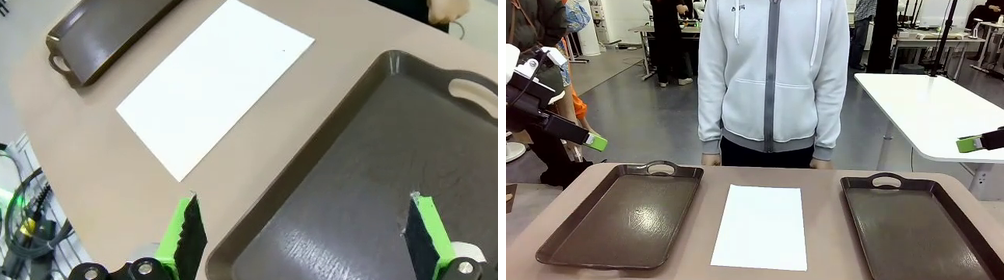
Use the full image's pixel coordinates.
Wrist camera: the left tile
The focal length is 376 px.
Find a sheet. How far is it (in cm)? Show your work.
Location: (216, 82)
Edge pixels: (147, 145), (270, 17)
Apparent size = √((270 − 147)² + (145 − 17)²) = 178 px
True size ≈ 29.5 cm
Distance from the camera = focal length × true size / apparent size = 376 × 29.5 / 178 = 62.3 cm
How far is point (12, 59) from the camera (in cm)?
231.6
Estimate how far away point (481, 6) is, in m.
1.735
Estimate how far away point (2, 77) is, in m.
2.230
